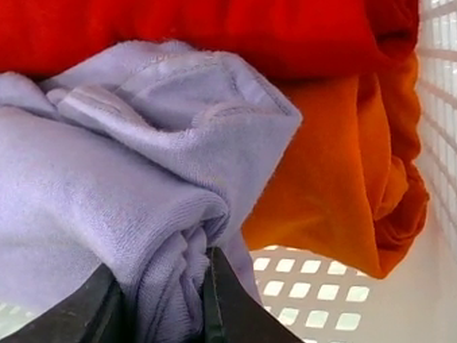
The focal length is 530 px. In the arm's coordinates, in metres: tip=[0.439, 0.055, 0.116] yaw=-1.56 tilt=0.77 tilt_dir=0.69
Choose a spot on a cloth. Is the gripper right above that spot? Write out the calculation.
Cloth: pixel (131, 164)
Where the gripper would land: (262, 196)
Offset right in the picture: about -0.009 m
Offset up in the picture: about 0.026 m
Picture right, in the arm's axes = (cos(yaw), sin(yaw)) = (cos(-1.56), sin(-1.56)) = (0.011, -1.000)
Picture up, in the arm's axes = (-sin(yaw), cos(yaw)) = (1.000, 0.011)
Move = offset right * picture right + offset up * picture up = -0.009 * (0.011, -1.000) + 0.026 * (1.000, 0.011) = (0.026, 0.009) m
Target = tip + move = (0.439, 0.055) + (0.026, 0.009) = (0.465, 0.064) m
Length of the move = sqrt(0.026^2 + 0.009^2) = 0.028 m
Lined up (within 0.02 m)? 0.028 >= 0.02, so no
